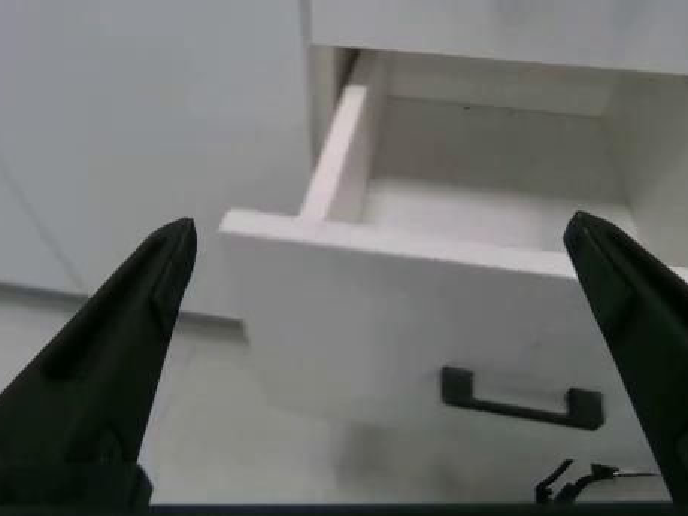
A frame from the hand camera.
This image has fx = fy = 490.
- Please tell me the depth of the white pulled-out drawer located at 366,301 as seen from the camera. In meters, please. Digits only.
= 0.291
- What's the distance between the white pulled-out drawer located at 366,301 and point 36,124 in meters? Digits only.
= 0.447
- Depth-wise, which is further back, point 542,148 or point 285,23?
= point 542,148
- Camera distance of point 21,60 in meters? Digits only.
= 0.469
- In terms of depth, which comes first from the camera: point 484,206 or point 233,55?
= point 233,55
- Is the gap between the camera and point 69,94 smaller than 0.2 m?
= no
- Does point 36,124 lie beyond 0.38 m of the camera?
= yes
